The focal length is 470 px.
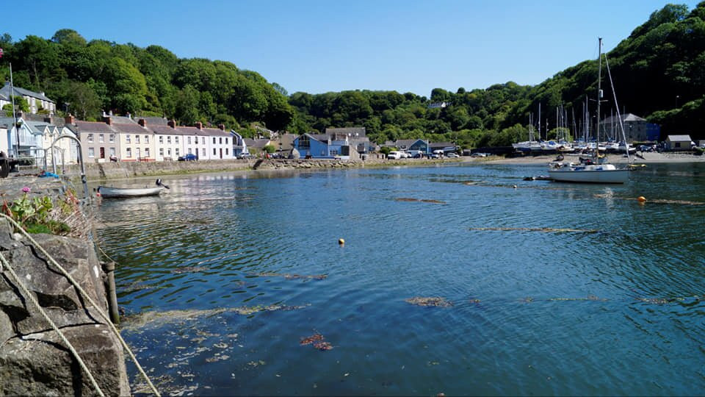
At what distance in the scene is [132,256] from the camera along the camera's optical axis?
1767 cm

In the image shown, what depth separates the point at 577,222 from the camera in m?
25.9

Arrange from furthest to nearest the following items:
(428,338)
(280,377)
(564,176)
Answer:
(564,176), (428,338), (280,377)

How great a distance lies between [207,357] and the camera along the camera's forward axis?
8969 mm

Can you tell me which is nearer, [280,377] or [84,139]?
[280,377]

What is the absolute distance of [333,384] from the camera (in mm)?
7953

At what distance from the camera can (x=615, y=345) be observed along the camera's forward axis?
967cm

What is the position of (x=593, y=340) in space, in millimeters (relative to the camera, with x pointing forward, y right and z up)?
(9914, 5098, -2996)

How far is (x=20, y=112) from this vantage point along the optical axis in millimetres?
54719

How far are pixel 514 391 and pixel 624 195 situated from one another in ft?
119

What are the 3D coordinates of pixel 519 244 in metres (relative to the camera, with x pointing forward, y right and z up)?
(19.98, 7.14, -1.96)

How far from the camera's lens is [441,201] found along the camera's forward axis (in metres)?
36.9

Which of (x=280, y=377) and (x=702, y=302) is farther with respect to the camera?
(x=702, y=302)

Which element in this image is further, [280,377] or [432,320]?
[432,320]

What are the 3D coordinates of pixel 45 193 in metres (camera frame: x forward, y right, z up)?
(17.69, -11.59, 0.18)

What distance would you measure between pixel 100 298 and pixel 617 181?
51.0 metres

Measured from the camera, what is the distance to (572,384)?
8070 mm

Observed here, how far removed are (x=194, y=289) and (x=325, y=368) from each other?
21.1 ft

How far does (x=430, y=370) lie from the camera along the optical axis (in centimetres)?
855

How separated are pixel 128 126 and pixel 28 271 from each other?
255 feet

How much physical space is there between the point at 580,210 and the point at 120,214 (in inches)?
1197

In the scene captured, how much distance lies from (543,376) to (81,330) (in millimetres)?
7464

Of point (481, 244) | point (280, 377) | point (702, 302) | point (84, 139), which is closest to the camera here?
point (280, 377)
